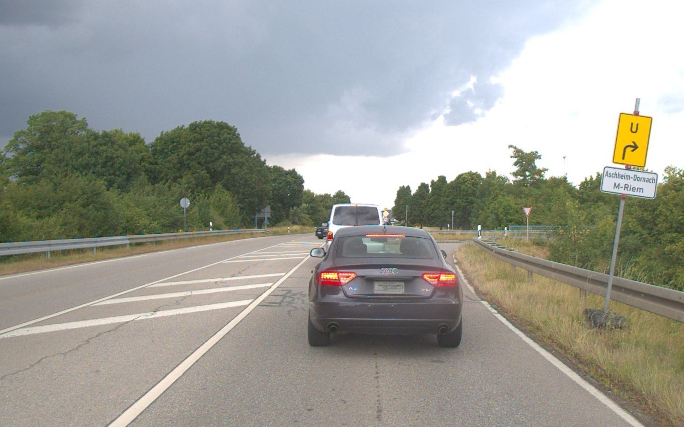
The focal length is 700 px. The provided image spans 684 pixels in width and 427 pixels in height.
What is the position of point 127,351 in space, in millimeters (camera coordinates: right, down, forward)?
(-2397, 1474, 7933)

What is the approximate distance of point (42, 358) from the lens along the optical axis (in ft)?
25.1

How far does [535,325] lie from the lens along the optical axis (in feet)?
31.7

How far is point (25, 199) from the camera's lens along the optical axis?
94.1 feet

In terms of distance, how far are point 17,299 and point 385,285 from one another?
8475mm

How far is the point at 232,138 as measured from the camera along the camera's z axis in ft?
255

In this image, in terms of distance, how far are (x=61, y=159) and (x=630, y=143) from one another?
66449mm

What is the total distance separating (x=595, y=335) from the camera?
788 cm

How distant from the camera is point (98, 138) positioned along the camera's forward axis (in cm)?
6963

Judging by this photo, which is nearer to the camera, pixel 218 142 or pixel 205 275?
pixel 205 275

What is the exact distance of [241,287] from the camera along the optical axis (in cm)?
1547

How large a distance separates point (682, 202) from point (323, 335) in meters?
26.2

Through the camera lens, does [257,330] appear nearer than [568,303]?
Yes

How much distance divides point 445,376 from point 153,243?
28.9m

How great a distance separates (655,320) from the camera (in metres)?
9.31

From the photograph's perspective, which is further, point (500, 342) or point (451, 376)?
point (500, 342)

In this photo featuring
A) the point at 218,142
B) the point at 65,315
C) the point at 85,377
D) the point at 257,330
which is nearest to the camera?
the point at 85,377

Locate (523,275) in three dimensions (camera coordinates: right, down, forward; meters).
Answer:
(4.32, 1.42, 16.47)

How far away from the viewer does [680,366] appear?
6.26m

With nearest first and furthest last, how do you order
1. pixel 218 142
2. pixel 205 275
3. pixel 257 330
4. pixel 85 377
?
pixel 85 377 → pixel 257 330 → pixel 205 275 → pixel 218 142

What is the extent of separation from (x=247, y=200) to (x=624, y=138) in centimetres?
6824

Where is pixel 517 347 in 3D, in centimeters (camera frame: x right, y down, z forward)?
(210, 154, 829)

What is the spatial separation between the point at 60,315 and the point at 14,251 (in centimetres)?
991
